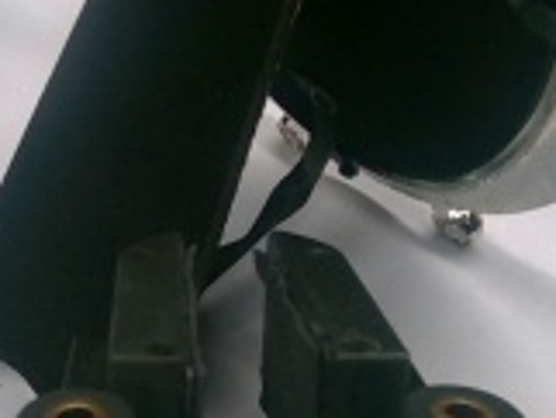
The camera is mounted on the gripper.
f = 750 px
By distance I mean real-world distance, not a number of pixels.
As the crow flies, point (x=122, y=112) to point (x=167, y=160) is 0.016 m.
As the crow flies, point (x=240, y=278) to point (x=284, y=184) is 0.027 m.
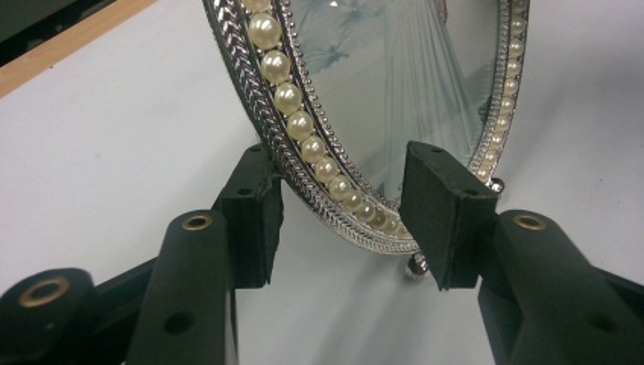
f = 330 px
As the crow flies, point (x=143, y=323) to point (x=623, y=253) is 0.185 m.
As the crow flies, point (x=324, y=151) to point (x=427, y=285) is 0.091 m.
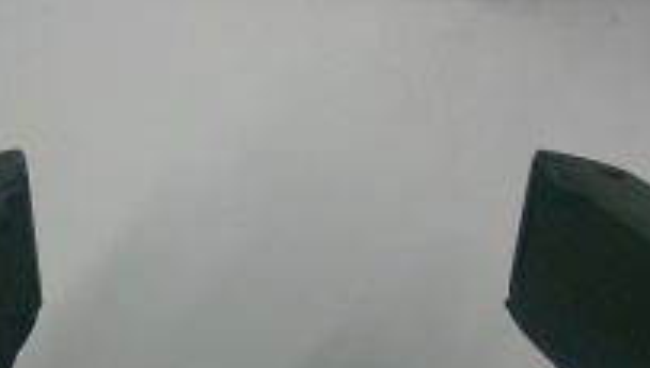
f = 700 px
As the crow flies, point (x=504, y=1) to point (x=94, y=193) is 0.127 m.
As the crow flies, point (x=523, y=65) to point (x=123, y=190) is 0.110 m.
